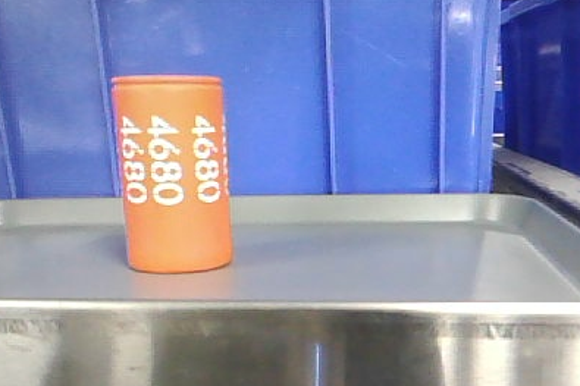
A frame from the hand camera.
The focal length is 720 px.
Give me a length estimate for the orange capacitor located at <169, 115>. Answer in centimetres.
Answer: 8.1 centimetres
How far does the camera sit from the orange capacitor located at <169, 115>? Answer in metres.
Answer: 0.288 metres
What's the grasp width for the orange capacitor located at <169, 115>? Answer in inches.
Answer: 1.7 inches
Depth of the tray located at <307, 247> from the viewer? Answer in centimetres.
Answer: 36.6 centimetres
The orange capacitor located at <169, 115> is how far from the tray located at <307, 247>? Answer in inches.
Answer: 4.1 inches
